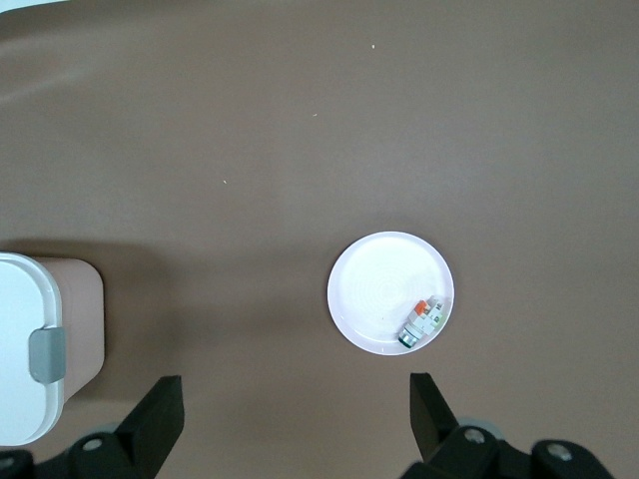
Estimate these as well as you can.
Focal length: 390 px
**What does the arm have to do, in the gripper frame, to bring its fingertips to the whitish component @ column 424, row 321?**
16.1 cm right, 10.0 cm down, 37.6 cm forward

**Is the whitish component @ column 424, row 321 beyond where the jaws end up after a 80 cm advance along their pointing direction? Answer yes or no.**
No

